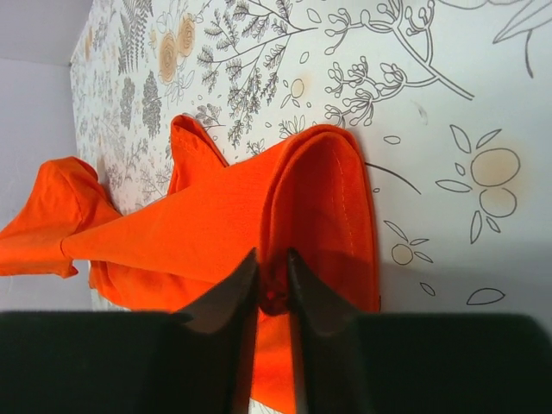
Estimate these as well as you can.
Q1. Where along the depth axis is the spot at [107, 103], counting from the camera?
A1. 18.7 inches

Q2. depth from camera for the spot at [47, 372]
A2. 1.2 inches

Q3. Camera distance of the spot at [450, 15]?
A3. 4.0 inches

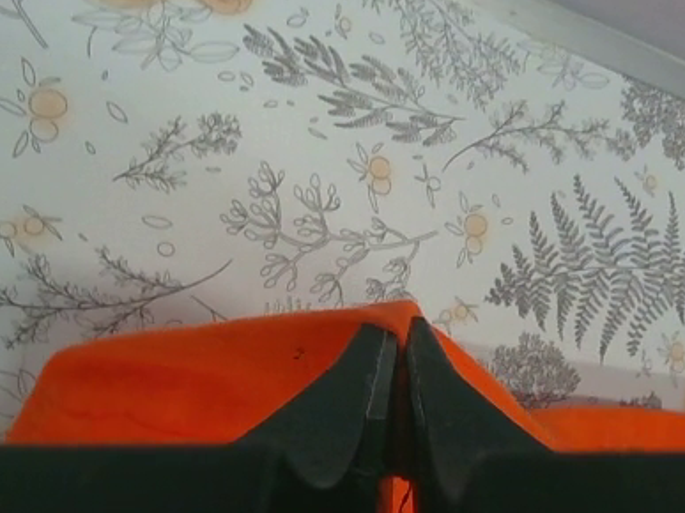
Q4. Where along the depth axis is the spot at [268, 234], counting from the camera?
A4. 11.8 inches

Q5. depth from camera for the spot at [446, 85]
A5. 13.2 inches

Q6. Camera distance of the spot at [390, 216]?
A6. 12.7 inches

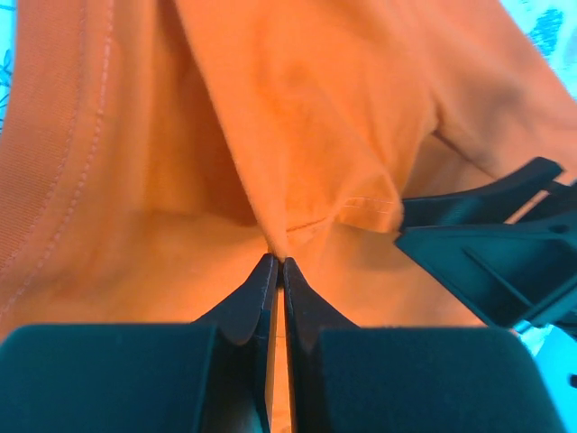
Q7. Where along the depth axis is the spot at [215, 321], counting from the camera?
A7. 3.1 inches

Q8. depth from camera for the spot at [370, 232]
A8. 9.5 inches

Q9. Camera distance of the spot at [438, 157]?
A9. 10.2 inches

